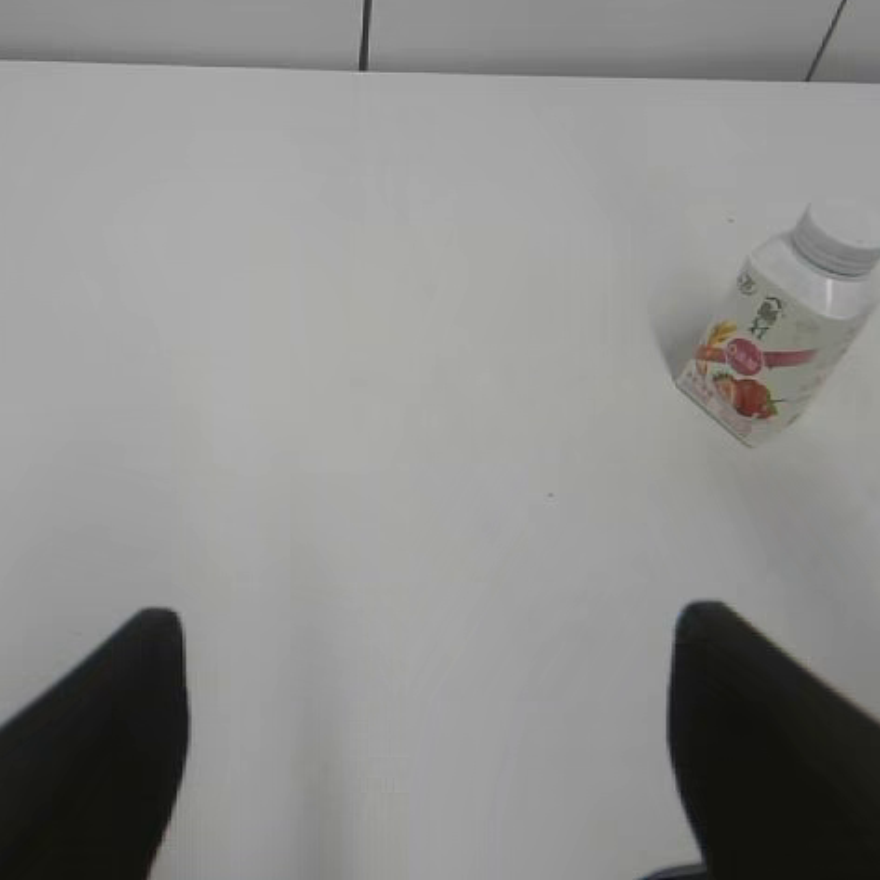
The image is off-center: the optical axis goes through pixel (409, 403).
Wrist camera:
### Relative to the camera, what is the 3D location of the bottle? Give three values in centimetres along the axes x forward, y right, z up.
42.4, 18.2, 5.0

